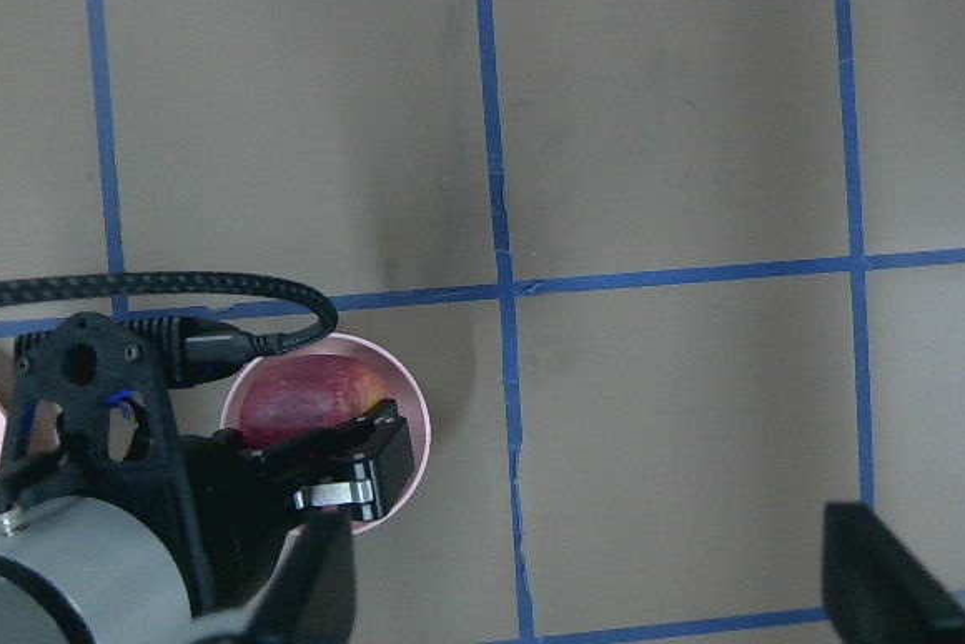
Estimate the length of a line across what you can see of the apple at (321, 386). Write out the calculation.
Real size ≈ 7.4 cm
Edges: (240, 413), (373, 370)
Apparent size = √((373 - 240)² + (413 - 370)²) = 140 px
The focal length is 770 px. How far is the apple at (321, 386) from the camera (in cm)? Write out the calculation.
Distance from the camera = focal length · real size / apparent size = 770 · 7.4 / 140 = 40.7 cm
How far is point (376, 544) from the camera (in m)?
0.50
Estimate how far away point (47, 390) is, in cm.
25.9
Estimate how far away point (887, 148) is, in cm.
51.1
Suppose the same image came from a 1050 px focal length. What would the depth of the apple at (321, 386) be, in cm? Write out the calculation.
Distance from the camera = focal length · real size / apparent size = 1050 · 7.4 / 140 = 55.5 cm
